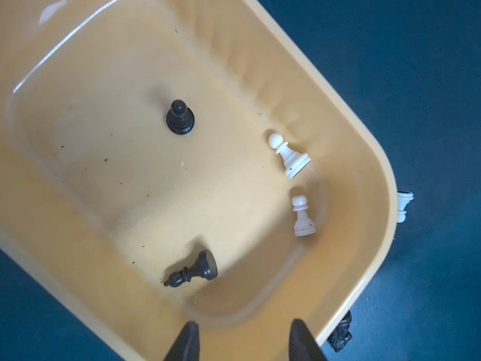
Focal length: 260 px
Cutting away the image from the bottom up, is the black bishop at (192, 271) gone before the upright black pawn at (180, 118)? Yes
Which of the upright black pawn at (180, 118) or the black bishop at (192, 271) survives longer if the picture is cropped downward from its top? The black bishop
